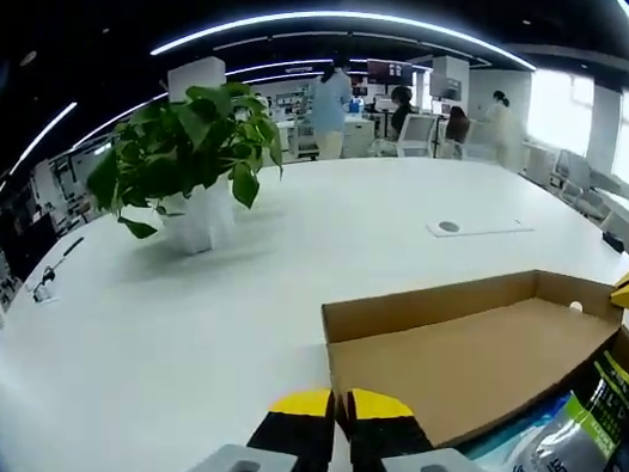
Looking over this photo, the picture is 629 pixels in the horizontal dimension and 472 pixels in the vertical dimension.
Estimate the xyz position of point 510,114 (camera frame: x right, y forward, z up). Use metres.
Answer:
(2.407, 2.245, 1.725)

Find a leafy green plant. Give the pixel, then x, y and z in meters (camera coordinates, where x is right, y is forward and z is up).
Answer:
[182, 153], at (-0.182, 0.300, 0.118)

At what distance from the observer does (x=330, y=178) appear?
0.730 metres

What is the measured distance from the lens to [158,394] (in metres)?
0.197

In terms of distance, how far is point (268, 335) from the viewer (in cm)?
26.5

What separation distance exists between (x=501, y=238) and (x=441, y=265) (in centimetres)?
18.8

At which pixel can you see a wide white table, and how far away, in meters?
(188,308), 0.313 meters

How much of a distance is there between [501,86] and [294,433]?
627.4 centimetres

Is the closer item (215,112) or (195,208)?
(215,112)

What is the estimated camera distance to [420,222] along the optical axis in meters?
0.459

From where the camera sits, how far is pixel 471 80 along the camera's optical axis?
432.1 centimetres

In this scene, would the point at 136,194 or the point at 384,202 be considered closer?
the point at 136,194

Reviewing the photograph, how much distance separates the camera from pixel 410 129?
2281 millimetres

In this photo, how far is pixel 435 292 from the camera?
0.227 metres

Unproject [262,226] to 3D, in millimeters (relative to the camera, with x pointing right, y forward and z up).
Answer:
(-105, 500, 21)

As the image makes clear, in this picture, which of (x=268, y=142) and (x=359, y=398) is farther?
(x=268, y=142)

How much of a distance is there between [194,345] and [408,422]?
270mm

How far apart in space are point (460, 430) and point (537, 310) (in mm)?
212

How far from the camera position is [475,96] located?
438.2cm
